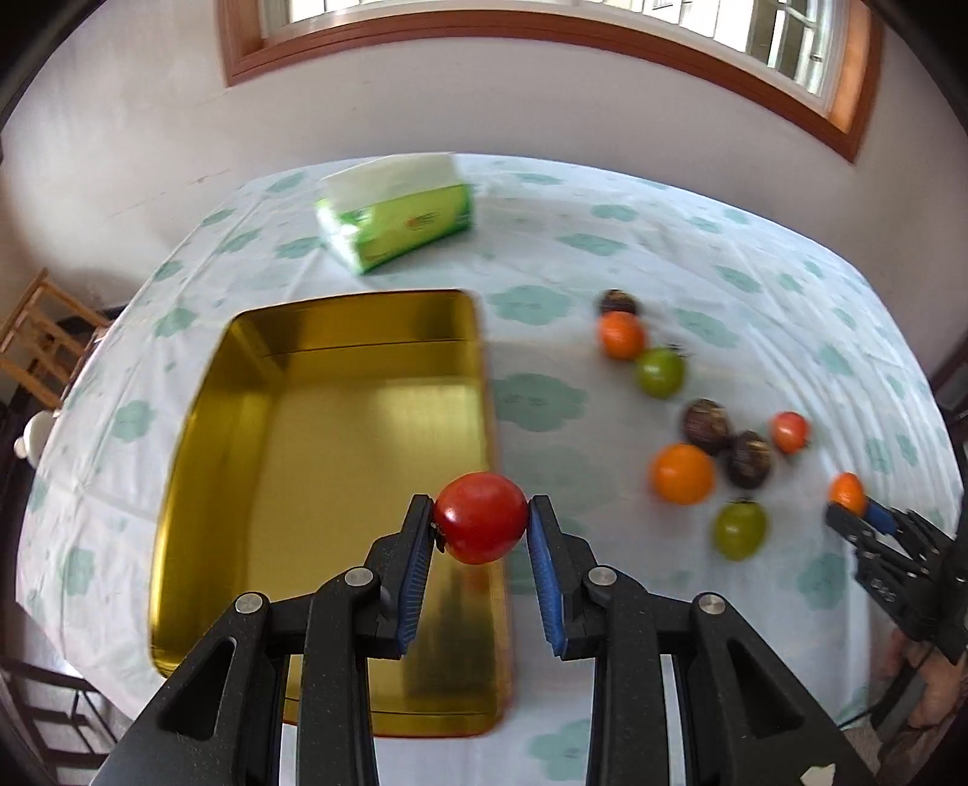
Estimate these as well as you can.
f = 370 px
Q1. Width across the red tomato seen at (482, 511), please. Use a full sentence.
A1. Measured across, the red tomato seen at (482, 511) comes to 28 mm.

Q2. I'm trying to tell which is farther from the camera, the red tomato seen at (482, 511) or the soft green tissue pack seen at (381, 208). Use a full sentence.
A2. Comparing how far the red tomato seen at (482, 511) and the soft green tissue pack seen at (381, 208) are from the camera, the farther is the soft green tissue pack.

